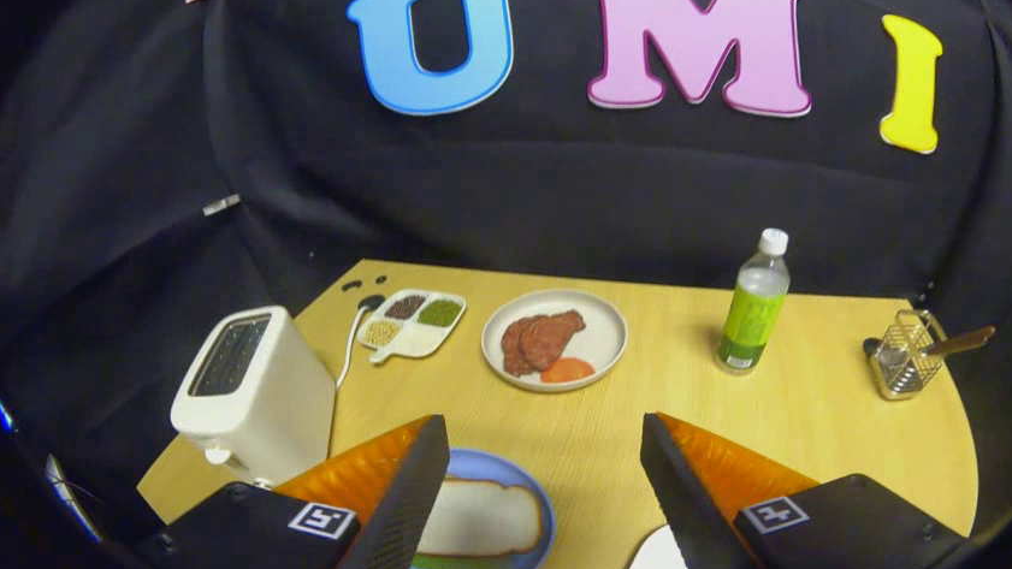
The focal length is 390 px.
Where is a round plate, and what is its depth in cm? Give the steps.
Location: (599, 342)
Edge pixels: (481, 340), (626, 340)
Apparent size = 626 - 481 = 145 px
Actual size ≈ 20.3 cm
Depth = focal length · actual size / apparent size = 390 · 20.3 / 145 = 54.6 cm
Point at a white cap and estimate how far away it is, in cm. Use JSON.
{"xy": [775, 239], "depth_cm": 35.8}
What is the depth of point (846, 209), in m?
0.55
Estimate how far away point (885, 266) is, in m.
0.59
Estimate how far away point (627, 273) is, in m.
0.72
